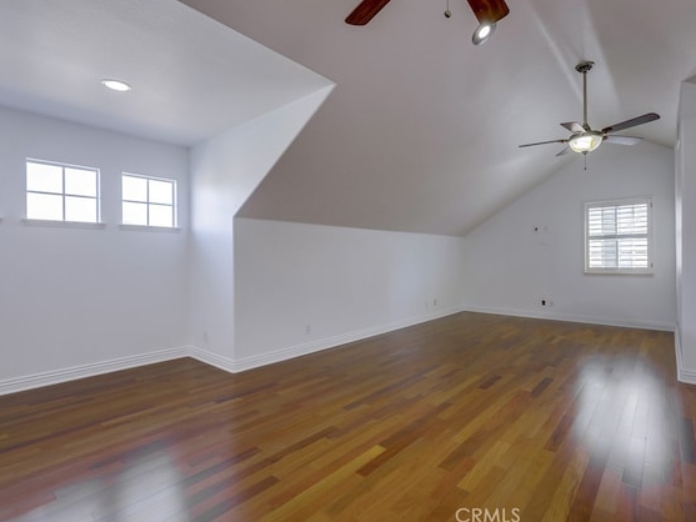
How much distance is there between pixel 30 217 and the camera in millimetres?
3400

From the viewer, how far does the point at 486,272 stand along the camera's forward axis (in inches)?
288

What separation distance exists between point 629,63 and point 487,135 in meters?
1.42

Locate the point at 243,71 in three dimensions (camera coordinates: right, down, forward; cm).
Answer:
(-78, -142, 269)

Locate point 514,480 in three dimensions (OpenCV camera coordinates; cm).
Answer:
(89, 118, 191)

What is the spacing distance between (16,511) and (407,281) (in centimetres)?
516

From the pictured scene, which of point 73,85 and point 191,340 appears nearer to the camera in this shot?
point 73,85

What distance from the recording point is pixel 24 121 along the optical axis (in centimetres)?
335

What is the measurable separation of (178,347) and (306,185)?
8.38ft

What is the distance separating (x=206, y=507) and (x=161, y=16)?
2.63 m

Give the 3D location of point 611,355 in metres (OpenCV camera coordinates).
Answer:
(3.14, 1.12, 4.20)

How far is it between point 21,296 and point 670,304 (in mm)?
8302

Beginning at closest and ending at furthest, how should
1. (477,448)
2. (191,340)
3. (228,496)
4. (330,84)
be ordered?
(228,496) → (477,448) → (330,84) → (191,340)

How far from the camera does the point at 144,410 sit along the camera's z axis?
289 cm

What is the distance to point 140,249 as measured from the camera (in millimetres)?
4090

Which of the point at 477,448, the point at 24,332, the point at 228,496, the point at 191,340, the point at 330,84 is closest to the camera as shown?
the point at 228,496

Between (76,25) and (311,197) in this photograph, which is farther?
(311,197)

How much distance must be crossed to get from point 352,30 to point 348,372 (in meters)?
3.01

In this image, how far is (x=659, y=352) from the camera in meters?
4.26

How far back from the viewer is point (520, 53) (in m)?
3.02

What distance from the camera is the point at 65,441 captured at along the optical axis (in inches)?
95.7

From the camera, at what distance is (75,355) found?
365 centimetres
